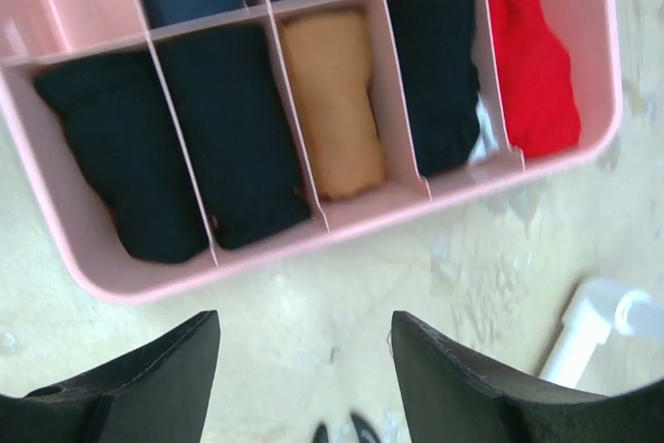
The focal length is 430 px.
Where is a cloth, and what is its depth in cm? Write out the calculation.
Location: (325, 39)
Edges: (319, 13), (360, 191)
Span in pixels = √((360 - 319)² + (191 - 13)²) = 183 px
True span ≈ 9.9 cm
Depth = focal length · true span / span in pixels = 430 · 9.9 / 183 = 23.3 cm
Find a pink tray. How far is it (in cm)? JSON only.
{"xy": [47, 18], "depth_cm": 24.0}
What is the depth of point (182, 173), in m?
0.216
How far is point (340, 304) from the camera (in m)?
0.318
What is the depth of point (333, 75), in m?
0.231
